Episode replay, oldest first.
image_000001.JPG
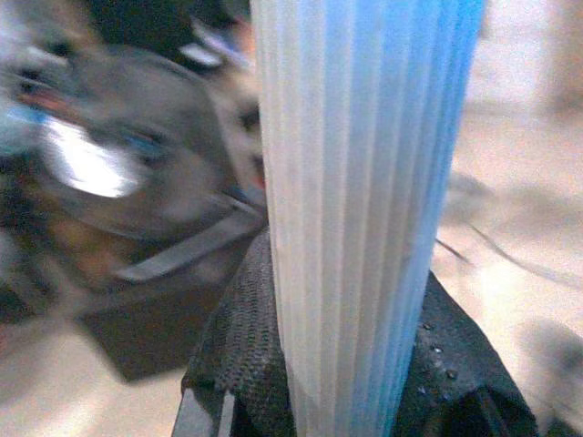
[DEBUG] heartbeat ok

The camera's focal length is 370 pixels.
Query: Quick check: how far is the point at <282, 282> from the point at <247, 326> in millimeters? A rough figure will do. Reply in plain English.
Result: In the real scene, the point at <282, 282> and the point at <247, 326> are separated by 10 mm, point to point.
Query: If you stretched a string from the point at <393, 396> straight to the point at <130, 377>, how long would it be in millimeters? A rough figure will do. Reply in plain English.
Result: Straight-line distance, the point at <393, 396> to the point at <130, 377>: 1094 mm.
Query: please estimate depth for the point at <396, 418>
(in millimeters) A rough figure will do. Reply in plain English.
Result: The estimated depth of the point at <396, 418> from the camera is 67 mm.
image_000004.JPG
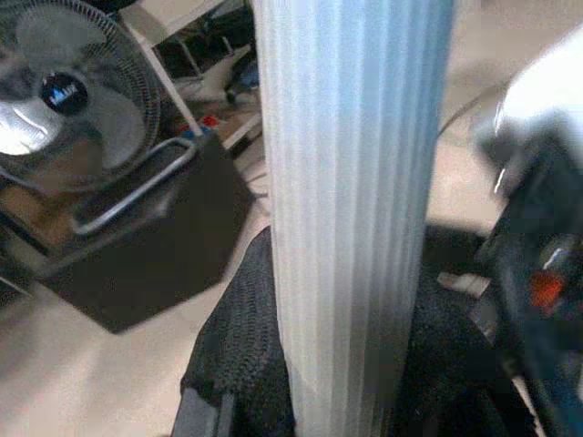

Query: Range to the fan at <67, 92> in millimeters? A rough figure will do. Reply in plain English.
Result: In camera coordinates, the fan at <67, 92> has a depth of 860 mm.
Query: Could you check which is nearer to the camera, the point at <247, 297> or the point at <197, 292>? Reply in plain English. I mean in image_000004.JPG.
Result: Looking at the point at <247, 297> and the point at <197, 292>, the camera sits closer to the point at <247, 297>.
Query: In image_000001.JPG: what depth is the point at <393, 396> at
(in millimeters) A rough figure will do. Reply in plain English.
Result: From the look of it, the point at <393, 396> is 63 mm from the camera.
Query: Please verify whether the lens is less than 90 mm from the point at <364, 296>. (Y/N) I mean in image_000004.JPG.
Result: Y
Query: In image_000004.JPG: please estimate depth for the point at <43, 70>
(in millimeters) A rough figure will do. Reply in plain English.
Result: The camera sees the point at <43, 70> at a depth of 841 mm.
